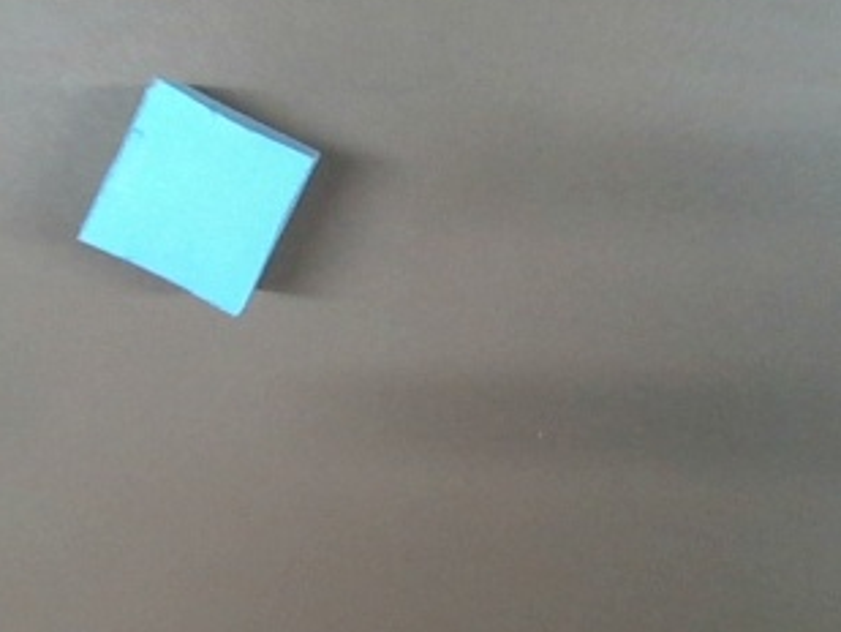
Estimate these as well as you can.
How far away does the light blue block sit from the point where this was shot?
about 14 inches

Not the length, the width: how wide is the light blue block?
about 2 inches

